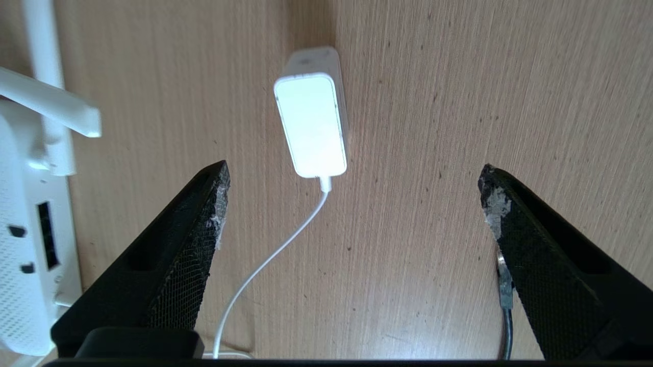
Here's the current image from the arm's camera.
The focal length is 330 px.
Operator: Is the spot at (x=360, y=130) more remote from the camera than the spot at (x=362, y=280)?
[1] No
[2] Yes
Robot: 1
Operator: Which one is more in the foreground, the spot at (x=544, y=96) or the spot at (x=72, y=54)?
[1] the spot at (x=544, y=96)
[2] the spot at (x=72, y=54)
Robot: 1
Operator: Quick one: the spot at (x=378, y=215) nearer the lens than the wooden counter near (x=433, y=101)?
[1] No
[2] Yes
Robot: 1
